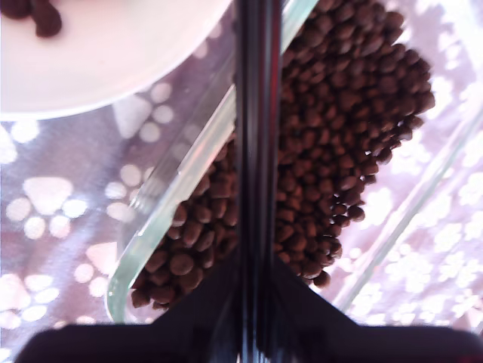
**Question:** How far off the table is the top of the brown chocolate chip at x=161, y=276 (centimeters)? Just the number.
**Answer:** 5.2

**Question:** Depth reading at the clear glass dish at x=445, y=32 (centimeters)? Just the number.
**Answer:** 22.5

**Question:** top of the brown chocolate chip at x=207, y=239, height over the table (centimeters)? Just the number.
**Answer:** 5.1

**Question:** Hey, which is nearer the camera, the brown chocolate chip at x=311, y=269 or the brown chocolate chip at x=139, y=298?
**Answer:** brown chocolate chip at x=139, y=298

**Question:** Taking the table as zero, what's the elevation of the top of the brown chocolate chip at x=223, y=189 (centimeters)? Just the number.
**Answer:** 4.8

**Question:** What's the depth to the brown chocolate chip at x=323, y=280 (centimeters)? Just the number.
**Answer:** 18.3

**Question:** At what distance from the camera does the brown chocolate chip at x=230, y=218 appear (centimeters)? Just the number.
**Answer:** 14.8

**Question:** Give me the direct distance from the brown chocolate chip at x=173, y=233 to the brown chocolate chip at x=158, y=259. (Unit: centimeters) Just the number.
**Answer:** 1.3

